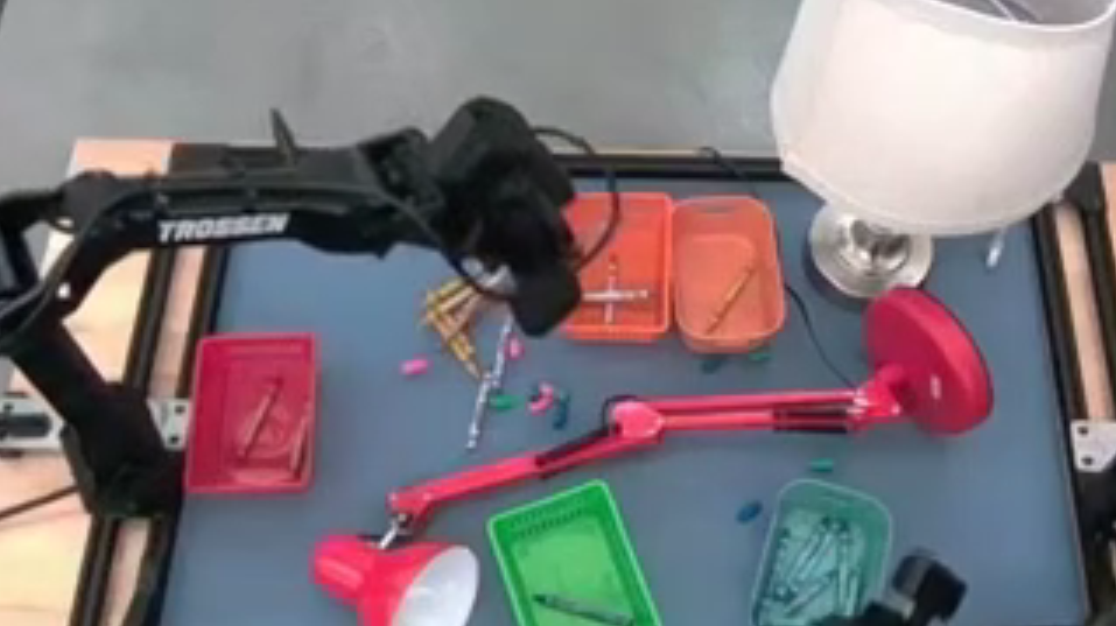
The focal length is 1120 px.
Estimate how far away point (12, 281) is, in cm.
69.4
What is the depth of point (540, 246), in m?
0.935
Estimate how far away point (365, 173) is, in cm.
80.9
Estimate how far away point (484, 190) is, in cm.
84.7
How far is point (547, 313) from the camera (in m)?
0.911
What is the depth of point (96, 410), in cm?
86.2
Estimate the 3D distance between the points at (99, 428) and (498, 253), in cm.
34.7
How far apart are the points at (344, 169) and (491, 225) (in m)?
0.137
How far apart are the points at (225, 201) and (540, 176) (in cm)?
25.8
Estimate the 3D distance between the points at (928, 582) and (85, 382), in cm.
62.4
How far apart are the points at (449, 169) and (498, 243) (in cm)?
9.9
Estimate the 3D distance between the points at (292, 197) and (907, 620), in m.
0.521
